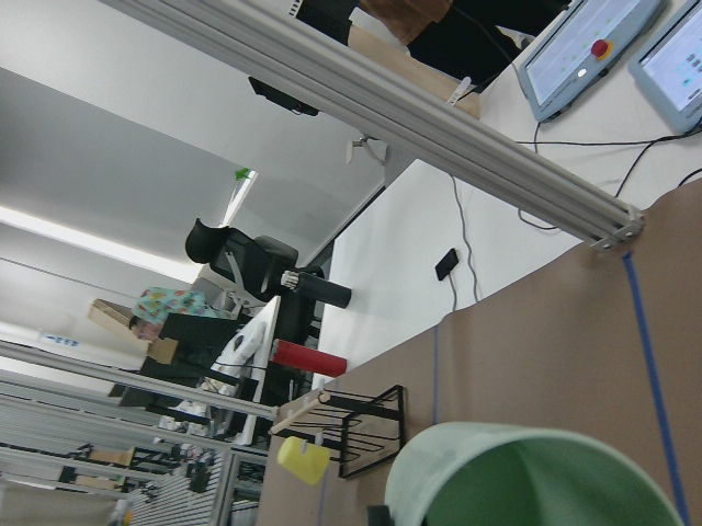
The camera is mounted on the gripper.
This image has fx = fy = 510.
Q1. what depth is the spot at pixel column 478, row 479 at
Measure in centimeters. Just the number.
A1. 21.5

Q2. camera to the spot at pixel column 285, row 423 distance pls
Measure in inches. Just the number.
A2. 40.0

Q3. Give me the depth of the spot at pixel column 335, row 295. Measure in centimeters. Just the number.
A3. 165.3

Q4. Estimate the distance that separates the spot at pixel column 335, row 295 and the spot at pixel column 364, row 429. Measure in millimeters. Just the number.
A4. 629

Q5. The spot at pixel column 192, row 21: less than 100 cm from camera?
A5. yes

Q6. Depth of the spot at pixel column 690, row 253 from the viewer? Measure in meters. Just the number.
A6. 0.578

